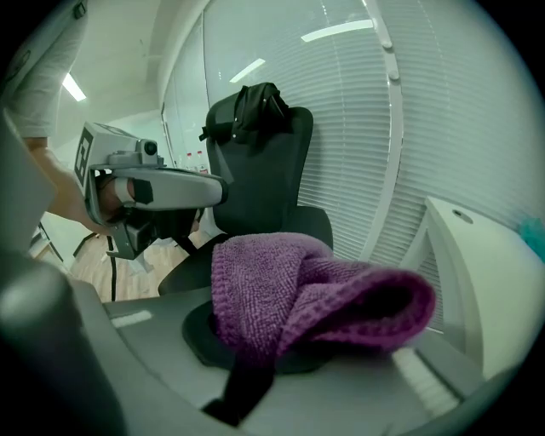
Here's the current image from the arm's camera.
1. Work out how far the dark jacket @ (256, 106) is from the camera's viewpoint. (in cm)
35.6 centimeters
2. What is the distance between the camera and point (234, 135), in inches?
17.2 inches
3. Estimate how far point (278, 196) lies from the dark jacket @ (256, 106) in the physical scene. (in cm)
33.4 centimeters
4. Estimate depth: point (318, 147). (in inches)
17.9 inches
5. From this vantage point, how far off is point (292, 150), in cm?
43.5 centimeters
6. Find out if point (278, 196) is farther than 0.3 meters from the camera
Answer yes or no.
yes
